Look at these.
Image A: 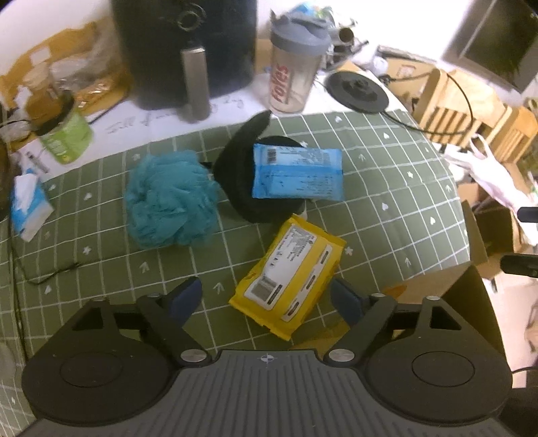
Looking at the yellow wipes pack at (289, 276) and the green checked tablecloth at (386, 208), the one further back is the green checked tablecloth.
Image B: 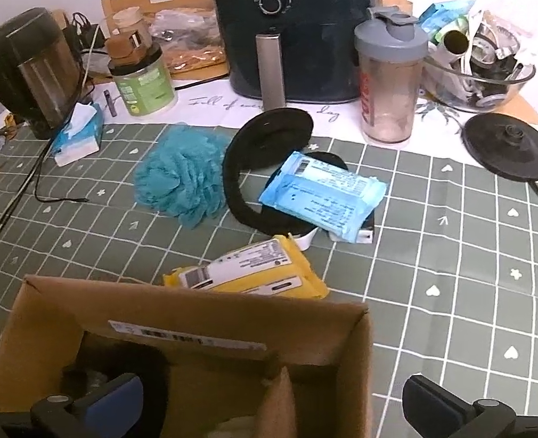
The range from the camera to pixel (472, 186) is 48 centimetres.
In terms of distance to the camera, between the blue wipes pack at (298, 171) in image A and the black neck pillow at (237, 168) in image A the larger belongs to the blue wipes pack.
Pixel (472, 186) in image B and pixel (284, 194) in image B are 25 centimetres apart.
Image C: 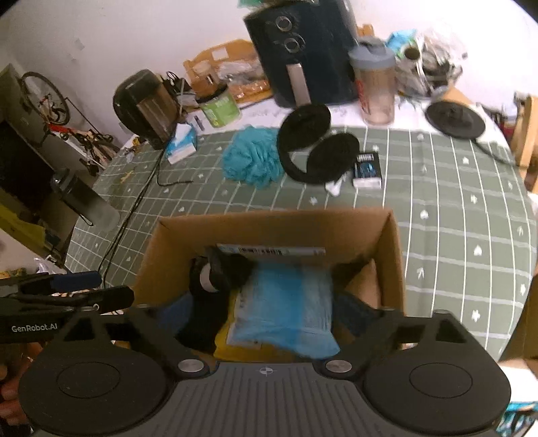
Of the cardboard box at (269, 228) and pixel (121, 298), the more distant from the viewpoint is the cardboard box at (269, 228).
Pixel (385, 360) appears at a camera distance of 5 centimetres.
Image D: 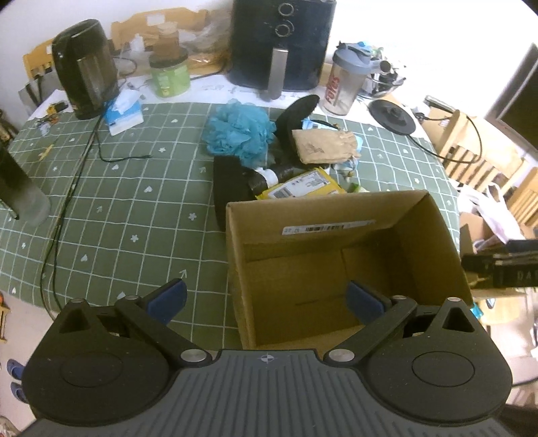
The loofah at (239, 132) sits 41 centimetres from the camera.
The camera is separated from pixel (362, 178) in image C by 39 centimetres.
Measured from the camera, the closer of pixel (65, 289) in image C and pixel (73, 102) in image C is pixel (65, 289) in image C.
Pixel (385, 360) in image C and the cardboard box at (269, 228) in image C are 20 centimetres apart.
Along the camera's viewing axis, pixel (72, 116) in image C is 142 centimetres out.
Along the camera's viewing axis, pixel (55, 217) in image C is 282 centimetres out.
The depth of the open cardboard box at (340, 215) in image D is 28 centimetres.
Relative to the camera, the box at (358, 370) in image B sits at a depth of 21 centimetres.
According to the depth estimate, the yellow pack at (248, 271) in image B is 39 centimetres from the camera.
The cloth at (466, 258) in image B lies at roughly 41 centimetres from the camera.
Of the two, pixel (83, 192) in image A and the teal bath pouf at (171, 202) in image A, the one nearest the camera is the teal bath pouf at (171, 202) in image A.
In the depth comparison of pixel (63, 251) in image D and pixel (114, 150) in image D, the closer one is pixel (63, 251) in image D.
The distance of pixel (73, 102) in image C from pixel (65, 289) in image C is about 225 centimetres.
